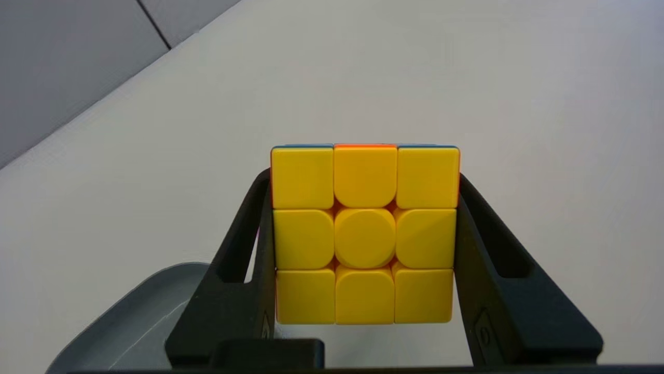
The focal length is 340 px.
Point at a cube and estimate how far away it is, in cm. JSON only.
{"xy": [303, 225], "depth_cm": 11.1}
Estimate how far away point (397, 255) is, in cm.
11.2
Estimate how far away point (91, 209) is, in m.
0.27
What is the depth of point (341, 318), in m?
0.12
